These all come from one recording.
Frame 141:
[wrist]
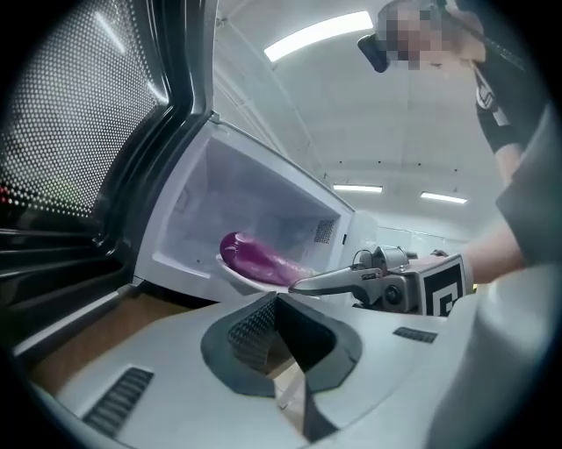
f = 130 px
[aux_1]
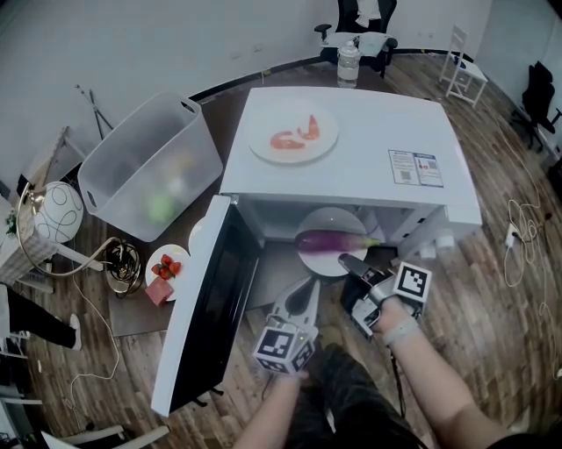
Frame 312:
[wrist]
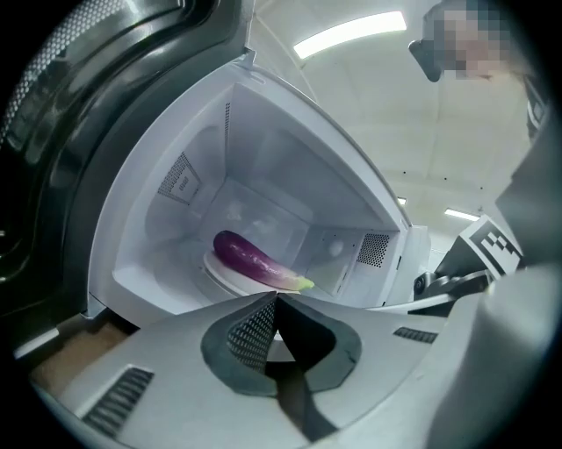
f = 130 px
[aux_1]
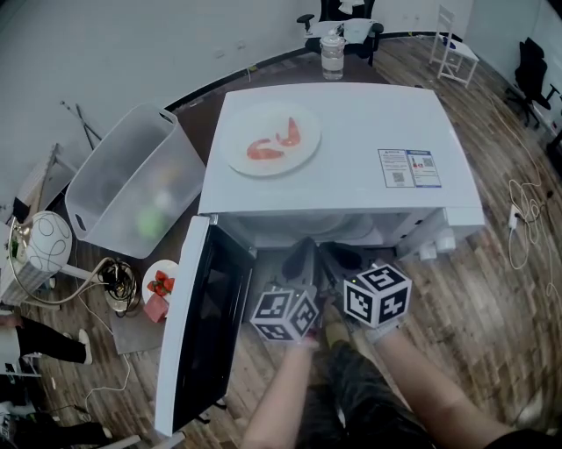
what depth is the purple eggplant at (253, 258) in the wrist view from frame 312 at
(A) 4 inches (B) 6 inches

B

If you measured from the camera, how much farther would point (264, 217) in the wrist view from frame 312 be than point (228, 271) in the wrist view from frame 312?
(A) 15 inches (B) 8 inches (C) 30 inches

B

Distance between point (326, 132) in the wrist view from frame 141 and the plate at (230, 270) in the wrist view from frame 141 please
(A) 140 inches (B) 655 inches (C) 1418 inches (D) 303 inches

A

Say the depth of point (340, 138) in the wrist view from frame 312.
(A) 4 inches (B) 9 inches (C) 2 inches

A

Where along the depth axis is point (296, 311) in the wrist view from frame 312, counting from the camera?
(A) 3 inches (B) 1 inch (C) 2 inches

A

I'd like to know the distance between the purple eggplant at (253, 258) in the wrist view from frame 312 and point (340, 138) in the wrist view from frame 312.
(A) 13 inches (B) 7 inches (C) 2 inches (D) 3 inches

B

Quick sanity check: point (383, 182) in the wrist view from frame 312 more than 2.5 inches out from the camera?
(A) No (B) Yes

B

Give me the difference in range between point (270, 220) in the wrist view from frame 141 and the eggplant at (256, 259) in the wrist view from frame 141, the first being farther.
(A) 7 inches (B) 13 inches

B

